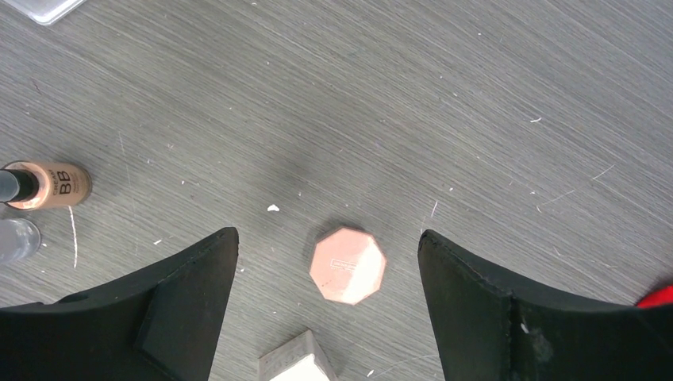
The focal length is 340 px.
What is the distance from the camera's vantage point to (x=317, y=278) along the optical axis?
0.293 metres

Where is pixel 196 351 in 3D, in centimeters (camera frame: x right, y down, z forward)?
(-4.2, 4.8, 10.6)

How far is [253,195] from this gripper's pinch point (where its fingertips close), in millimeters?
178

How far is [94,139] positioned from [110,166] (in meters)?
0.027

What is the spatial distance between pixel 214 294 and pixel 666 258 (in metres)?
0.468

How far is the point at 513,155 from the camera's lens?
0.340 metres

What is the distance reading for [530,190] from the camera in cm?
34.3

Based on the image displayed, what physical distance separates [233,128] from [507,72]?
27.0 centimetres

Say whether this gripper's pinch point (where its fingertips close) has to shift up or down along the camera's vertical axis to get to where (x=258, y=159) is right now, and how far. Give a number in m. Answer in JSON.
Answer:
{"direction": "up", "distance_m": 0.050}

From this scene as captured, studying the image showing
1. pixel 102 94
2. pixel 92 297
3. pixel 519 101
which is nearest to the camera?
pixel 92 297

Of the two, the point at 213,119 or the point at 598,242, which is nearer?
the point at 213,119

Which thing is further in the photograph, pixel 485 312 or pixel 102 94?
pixel 102 94

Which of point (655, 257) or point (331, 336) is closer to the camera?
point (331, 336)

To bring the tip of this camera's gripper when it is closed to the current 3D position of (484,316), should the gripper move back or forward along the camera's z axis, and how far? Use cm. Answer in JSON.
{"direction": "back", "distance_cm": 6.4}

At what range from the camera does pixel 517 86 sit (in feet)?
1.107

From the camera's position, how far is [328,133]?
0.318 meters

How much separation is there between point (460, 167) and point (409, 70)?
0.106m

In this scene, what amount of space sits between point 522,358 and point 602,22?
41.9 cm

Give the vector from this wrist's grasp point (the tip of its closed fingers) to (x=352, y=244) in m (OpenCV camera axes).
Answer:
(0.021, 0.025, 0.145)

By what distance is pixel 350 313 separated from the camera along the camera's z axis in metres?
0.327

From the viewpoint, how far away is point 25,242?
0.917ft

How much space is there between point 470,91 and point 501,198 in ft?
0.361

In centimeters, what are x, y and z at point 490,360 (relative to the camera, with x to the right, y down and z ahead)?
(3.8, 4.0, 8.3)

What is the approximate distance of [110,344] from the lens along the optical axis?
0.065m

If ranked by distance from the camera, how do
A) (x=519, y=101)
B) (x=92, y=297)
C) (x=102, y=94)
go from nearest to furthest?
(x=92, y=297), (x=102, y=94), (x=519, y=101)

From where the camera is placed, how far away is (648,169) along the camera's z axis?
1.172ft

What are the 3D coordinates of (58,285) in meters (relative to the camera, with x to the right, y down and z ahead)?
(-0.239, 0.079, 0.296)
